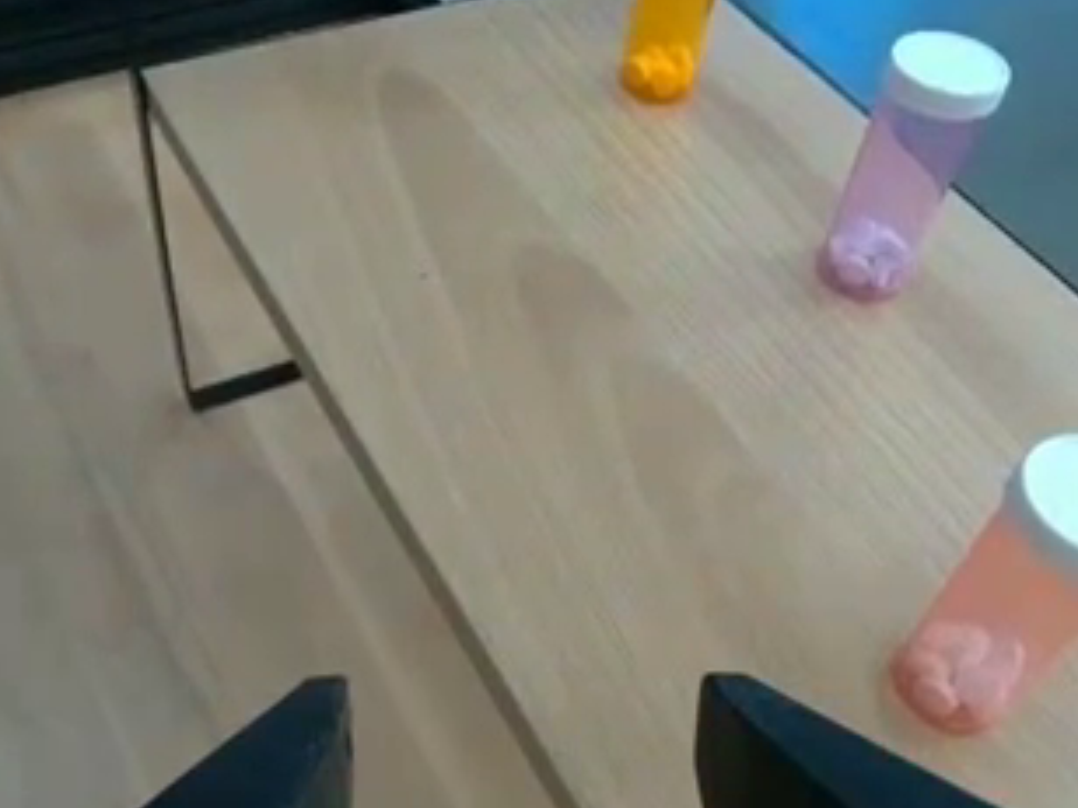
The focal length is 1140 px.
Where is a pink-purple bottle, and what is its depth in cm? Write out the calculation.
Pixel: (946, 68)
Opposite edges: (868, 299), (960, 35)
Size in pixels = √((960 - 868)² + (299 - 35)²) = 280 px
Actual size ≈ 6.5 cm
Distance = focal length × actual size / size in pixels = 1140 × 6.5 / 280 = 26.5 cm
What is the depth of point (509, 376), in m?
0.273
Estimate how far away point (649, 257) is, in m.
0.303
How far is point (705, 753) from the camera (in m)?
0.104
